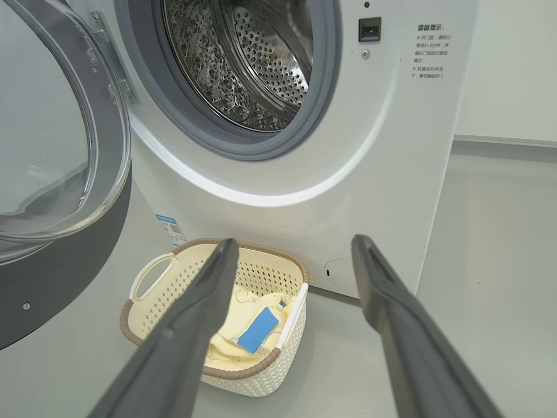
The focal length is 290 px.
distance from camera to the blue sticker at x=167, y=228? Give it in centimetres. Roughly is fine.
69 centimetres

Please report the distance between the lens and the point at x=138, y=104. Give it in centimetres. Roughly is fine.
49 centimetres

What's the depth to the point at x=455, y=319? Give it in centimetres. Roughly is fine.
49 centimetres

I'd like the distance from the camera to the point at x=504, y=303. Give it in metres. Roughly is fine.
0.49 metres

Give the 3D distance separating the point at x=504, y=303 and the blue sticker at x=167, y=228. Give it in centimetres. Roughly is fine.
71 centimetres

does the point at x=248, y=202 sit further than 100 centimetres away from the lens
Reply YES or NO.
NO

